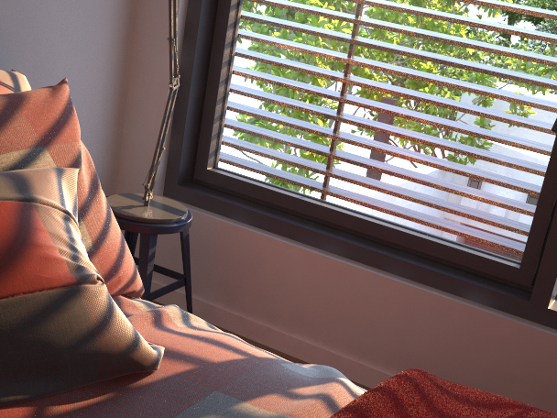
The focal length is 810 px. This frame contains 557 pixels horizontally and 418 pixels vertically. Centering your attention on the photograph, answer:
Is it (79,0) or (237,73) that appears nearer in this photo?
(79,0)

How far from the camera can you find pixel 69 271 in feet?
5.09

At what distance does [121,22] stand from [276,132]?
69 centimetres

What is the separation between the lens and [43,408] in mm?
1466

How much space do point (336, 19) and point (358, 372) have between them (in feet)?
4.12

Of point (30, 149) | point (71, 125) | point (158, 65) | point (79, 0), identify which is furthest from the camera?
point (158, 65)

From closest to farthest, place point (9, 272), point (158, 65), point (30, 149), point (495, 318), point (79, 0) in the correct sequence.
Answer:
point (9, 272) → point (30, 149) → point (495, 318) → point (79, 0) → point (158, 65)

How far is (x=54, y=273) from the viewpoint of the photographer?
1.53 metres

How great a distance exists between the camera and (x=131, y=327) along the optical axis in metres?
1.61

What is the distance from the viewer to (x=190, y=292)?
2.93 m

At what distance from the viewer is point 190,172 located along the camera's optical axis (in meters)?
3.26

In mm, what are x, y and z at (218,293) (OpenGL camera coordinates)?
(-230, -326, -3127)

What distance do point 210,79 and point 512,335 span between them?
147 centimetres

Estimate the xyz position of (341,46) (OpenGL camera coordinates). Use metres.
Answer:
(0.22, 0.58, -2.90)

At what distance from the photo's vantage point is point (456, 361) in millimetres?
2684

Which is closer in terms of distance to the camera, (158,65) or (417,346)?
(417,346)

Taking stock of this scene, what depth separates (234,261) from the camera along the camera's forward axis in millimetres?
3065

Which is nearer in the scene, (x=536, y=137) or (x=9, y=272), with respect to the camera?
(x=9, y=272)

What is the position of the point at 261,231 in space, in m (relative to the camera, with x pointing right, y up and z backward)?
(-0.06, -0.08, -3.02)

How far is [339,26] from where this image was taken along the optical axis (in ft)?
9.49

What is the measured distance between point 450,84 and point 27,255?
1.67 m

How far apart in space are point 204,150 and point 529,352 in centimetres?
145

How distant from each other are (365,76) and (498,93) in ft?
1.58
